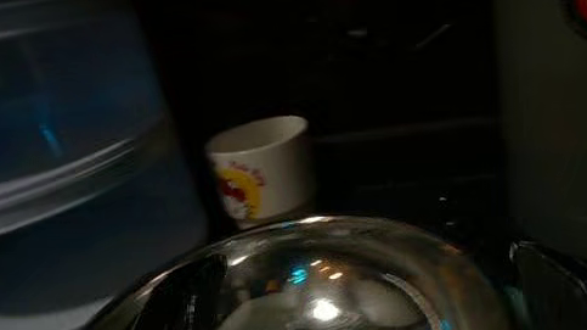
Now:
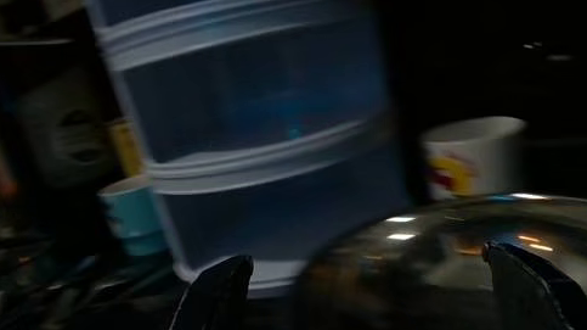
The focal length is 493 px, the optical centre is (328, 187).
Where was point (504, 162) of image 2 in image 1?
[292, 167]
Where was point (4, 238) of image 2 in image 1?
out of view
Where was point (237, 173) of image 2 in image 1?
out of view
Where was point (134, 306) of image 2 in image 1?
out of view
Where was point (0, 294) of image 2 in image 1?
out of view
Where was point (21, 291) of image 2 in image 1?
out of view
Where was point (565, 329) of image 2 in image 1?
on the gripper
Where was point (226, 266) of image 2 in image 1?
on the gripper
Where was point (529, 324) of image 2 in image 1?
on the gripper
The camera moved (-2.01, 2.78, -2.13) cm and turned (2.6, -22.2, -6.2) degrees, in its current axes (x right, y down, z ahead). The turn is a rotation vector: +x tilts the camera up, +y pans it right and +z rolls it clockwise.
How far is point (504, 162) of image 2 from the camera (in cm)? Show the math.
Match in image 1: (292, 167)
Lens distortion: small
With the camera's turn undone = (292, 167) rotated by (-2.6, 22.2, 6.2) degrees = (489, 196)
Disparity in y = 196 - 162 = 34 px
Pixels from centre = 196 - 187 = 9 px
Depth = (focal length · move down - pixels from centre · move ahead) / disparity = (493 · 2.78 - 9 · (-2.13)) / 34 = (1370.54 - (-19.17)) / 34 = 1389.71 / 34 = 40.9 cm
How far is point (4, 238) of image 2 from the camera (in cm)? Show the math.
Match in image 1: out of view, so can't triangulate
Depth ≈ 59.6 cm
